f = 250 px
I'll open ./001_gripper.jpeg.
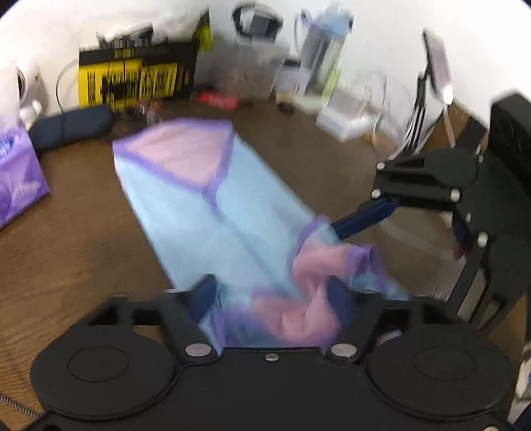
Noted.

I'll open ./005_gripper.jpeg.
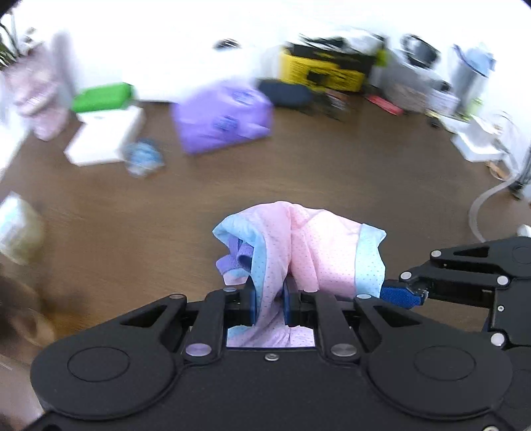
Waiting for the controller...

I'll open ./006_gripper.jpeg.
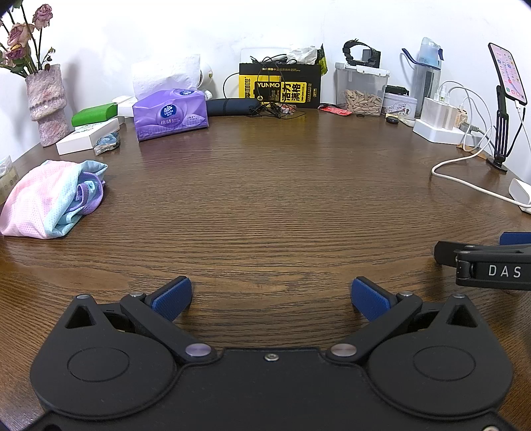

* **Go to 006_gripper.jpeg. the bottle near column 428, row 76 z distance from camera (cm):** 49
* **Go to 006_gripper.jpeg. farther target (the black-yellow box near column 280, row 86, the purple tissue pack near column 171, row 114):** black-yellow box
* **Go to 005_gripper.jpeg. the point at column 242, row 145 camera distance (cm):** 36
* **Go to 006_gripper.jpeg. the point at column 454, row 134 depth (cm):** 41
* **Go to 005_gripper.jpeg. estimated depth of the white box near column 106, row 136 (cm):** 33
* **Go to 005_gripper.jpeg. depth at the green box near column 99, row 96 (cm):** 36
